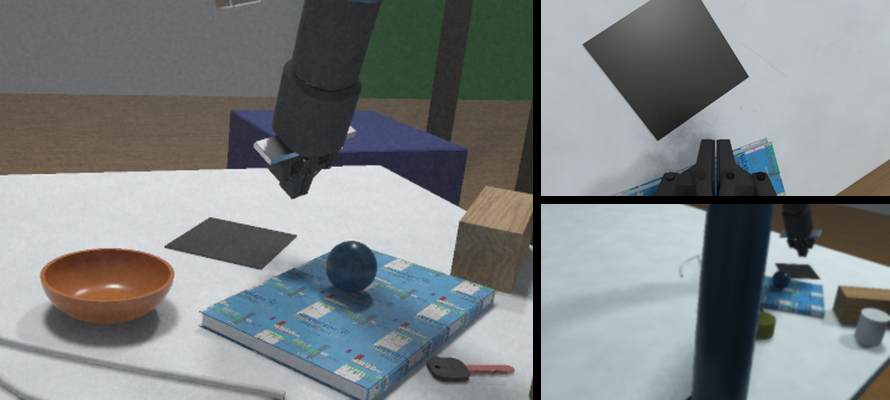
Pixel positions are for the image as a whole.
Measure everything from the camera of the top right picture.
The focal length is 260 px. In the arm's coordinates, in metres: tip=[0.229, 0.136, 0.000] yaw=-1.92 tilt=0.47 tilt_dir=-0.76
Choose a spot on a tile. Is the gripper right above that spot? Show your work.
Tile: pixel (667, 61)
Going straight down, the gripper lands at: (700, 124)
Error right in the picture: about -0.026 m
Error up in the picture: about 0.053 m
Picture right, in the arm's axes = (cos(yaw), sin(yaw)) = (cos(-1.92), sin(-1.92)) = (-0.342, -0.940)
Picture up, in the arm's axes = (-sin(yaw), cos(yaw)) = (0.940, -0.342)
Move = error right * picture right + error up * picture up = -0.026 * (-0.342, -0.940) + 0.053 * (0.940, -0.342) = (0.059, 0.006) m
Target = tip + move = (0.229, 0.136) + (0.059, 0.006) = (0.288, 0.142) m
Length of the move = sqrt(0.059^2 + 0.006^2) = 0.059 m
Lined up (within 0.02 m)? 0.059 >= 0.02, so no
